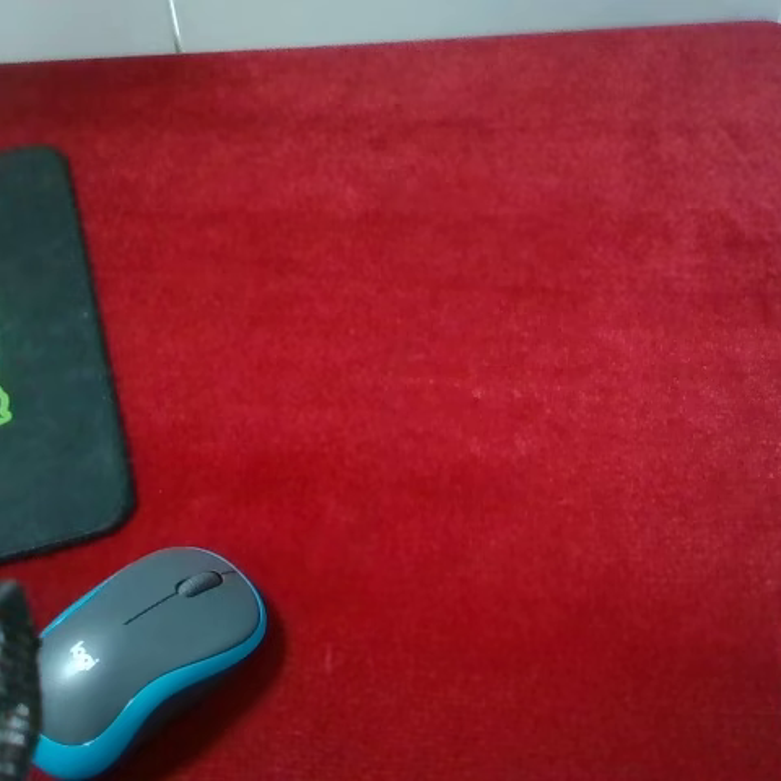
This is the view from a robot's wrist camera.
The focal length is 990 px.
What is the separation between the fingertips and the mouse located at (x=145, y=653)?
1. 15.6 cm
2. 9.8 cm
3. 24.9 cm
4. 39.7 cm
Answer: 3.
